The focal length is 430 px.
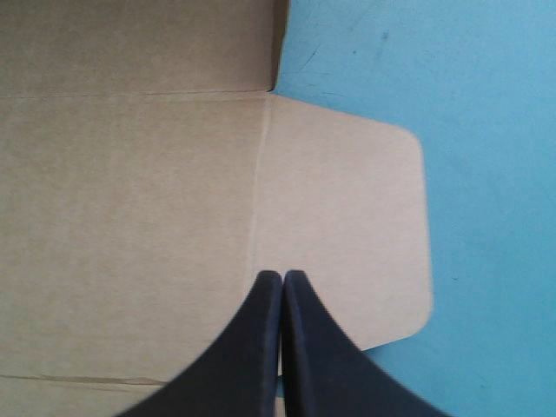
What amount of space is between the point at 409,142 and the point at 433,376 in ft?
0.555

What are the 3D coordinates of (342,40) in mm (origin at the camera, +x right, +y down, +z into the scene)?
(59, -133, 388)

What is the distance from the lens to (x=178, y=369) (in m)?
0.245

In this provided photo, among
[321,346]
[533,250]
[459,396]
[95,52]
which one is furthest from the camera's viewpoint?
[95,52]

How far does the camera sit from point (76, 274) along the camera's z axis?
0.267 m

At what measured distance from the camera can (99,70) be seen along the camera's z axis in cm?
34.7

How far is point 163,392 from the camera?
2.55 inches

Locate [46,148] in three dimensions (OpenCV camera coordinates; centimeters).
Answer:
(-16.4, -2.8, 30.8)

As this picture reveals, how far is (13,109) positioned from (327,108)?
238 mm

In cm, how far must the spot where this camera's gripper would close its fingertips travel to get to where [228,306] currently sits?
15.0

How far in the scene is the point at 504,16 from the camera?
424 mm

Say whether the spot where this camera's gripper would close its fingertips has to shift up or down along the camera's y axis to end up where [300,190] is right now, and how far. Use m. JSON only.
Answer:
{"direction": "up", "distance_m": 0.030}

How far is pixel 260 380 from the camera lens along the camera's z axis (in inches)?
2.71

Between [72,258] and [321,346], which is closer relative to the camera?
[321,346]

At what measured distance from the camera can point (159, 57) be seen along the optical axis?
0.359 meters

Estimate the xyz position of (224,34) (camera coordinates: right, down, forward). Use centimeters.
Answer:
(-4.6, -13.6, 37.9)

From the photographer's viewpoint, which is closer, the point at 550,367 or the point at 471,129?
the point at 550,367

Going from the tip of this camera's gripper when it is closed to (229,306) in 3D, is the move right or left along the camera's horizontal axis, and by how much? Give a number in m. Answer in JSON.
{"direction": "left", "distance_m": 0.030}

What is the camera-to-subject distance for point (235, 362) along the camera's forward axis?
2.93 inches

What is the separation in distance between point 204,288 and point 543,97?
32.7 cm

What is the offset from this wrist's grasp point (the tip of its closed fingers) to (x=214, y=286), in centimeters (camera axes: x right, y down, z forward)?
(-4.1, 2.9, 14.7)

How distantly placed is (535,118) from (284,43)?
22.1 centimetres

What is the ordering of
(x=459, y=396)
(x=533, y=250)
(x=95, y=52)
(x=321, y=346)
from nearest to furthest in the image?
1. (x=321, y=346)
2. (x=459, y=396)
3. (x=533, y=250)
4. (x=95, y=52)

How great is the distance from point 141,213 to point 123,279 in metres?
0.046

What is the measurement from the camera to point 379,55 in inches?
15.06

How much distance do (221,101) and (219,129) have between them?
0.028m

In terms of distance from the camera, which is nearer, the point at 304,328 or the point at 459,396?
the point at 304,328
